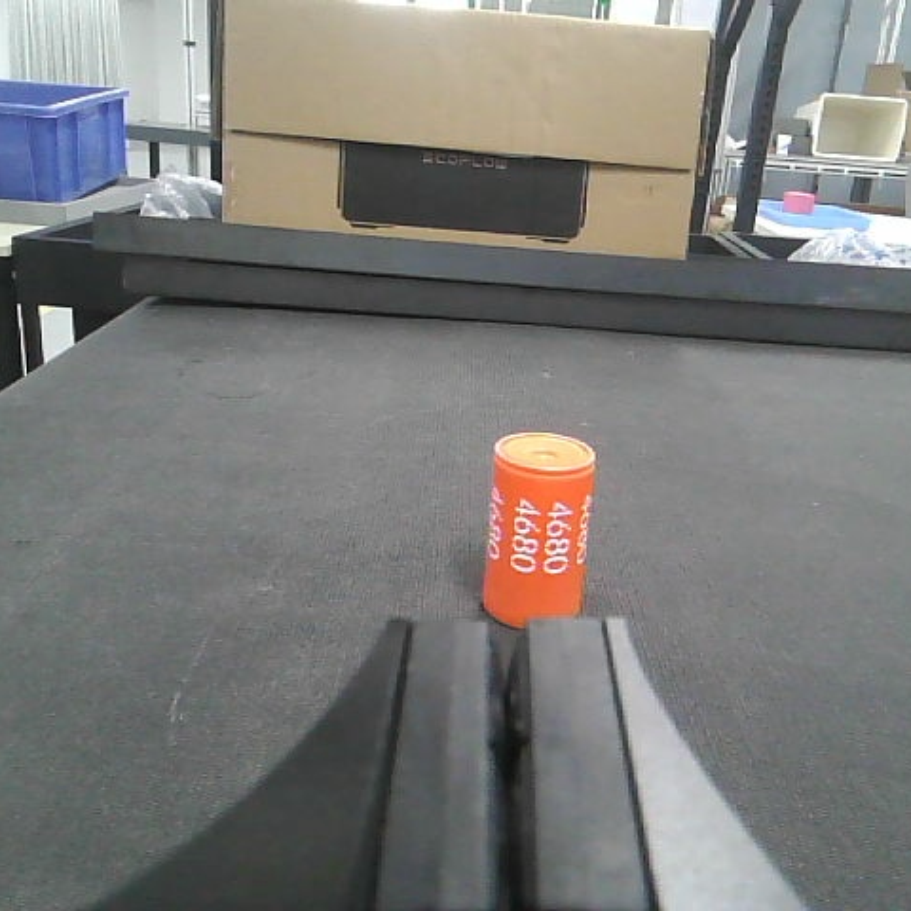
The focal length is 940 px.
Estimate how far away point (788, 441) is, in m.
0.683
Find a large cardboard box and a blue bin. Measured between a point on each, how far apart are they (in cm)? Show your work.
Large cardboard box: at (464, 126), depth ≈ 89.4 cm
Blue bin: at (18, 133), depth ≈ 142.7 cm
Offset in the image plane ≈ 70.3 cm
Depth offset = 142.7 - 89.4 = 53.3 cm
Distance = √(offset in the image plane² + depth offset²) = √(70.3² + 53.3²) = 88.2 cm
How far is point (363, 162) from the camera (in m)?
0.903
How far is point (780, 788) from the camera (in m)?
0.336
